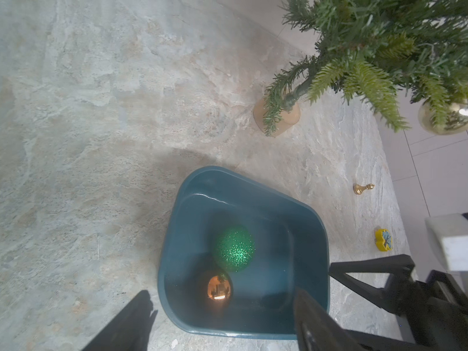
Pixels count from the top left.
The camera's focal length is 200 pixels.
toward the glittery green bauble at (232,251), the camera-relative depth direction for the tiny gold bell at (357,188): closer
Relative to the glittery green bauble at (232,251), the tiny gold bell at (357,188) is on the right in the image.
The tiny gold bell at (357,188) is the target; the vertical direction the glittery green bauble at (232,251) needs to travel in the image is up.
